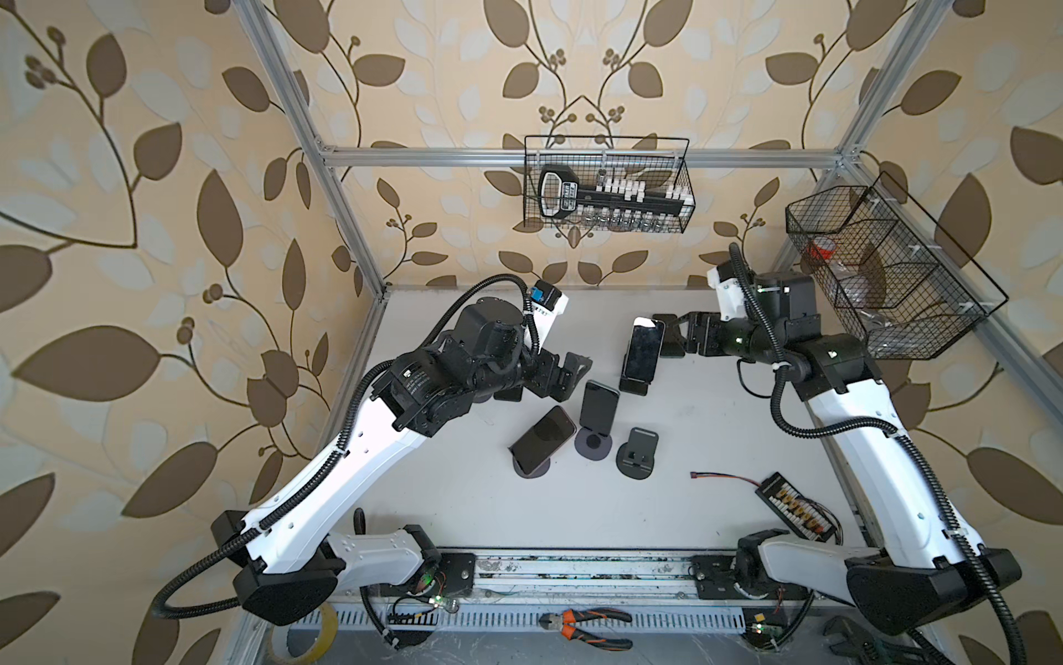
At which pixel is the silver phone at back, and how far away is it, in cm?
(641, 364), 95.4 cm
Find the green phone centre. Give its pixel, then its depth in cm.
(601, 401), 79.7 cm
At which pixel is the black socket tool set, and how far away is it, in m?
(561, 195), 0.863 m
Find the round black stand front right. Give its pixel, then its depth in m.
(629, 459), 0.845 m
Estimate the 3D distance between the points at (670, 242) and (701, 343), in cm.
59.3
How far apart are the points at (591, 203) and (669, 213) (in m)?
0.168
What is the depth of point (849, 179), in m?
0.913
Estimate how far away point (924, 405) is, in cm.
74.2
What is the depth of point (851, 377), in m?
0.452
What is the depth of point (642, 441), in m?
0.833
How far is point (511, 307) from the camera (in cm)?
48.5
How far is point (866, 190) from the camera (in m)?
0.832
